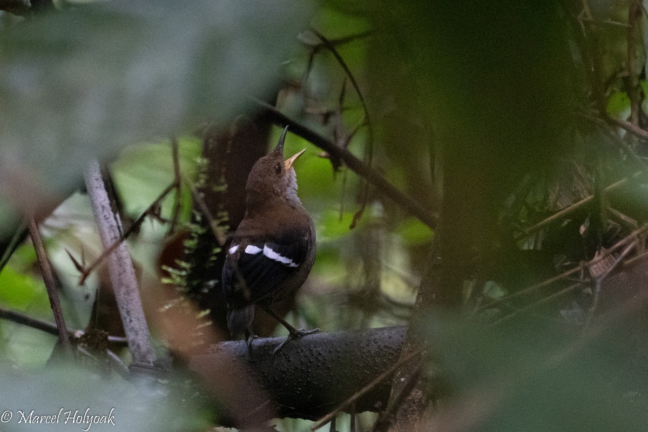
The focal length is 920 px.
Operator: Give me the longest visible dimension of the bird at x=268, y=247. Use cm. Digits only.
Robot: 12.5
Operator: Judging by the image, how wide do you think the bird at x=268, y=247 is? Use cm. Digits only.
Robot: 4.7
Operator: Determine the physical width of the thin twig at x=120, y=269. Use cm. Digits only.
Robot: 1.2
